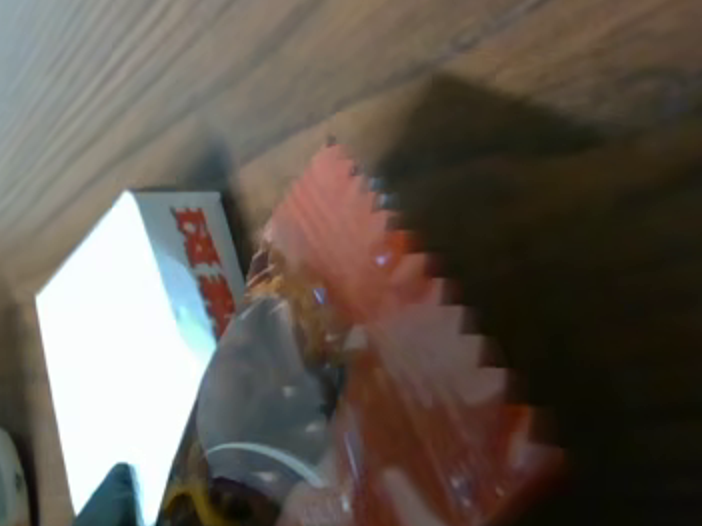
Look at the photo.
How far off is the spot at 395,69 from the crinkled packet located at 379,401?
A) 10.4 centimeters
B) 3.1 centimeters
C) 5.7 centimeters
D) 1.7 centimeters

C)

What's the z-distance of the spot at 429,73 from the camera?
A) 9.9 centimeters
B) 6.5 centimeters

A)

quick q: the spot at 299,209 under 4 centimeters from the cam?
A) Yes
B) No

B)

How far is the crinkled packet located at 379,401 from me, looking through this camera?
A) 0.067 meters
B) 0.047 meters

A)

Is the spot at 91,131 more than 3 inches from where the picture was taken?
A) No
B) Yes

B)

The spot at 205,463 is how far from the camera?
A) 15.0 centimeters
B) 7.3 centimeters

B)

